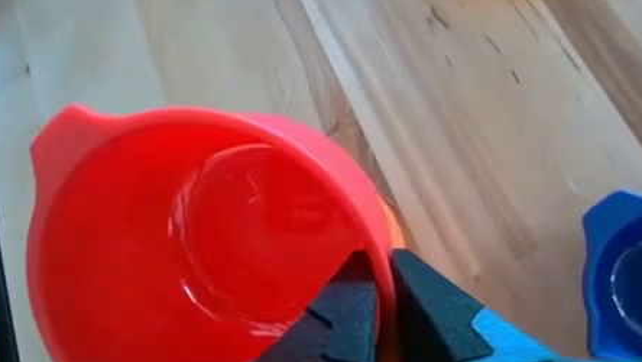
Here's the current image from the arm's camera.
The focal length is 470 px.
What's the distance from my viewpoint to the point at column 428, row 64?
7.8 inches
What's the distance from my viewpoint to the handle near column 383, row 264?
3.6 inches
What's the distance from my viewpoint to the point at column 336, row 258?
4.9 inches
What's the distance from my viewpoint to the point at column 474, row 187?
7.1 inches
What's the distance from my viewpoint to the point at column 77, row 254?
4.6 inches
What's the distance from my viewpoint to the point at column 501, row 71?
7.3 inches
